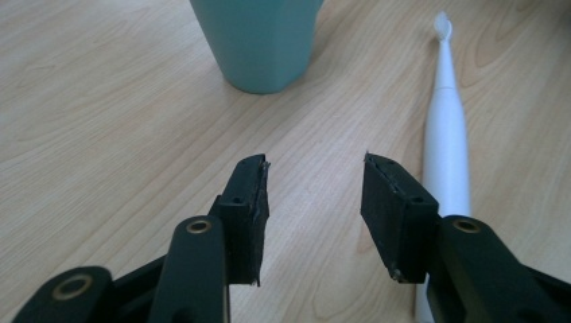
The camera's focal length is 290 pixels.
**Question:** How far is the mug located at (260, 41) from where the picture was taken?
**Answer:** About 7.0 inches.

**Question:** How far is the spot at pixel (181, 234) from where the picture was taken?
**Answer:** About 2.6 inches.

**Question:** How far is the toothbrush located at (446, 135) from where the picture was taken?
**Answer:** About 7.0 inches.

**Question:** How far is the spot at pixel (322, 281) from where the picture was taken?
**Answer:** About 6.3 inches.

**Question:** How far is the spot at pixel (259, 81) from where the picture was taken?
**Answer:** About 8.3 inches.

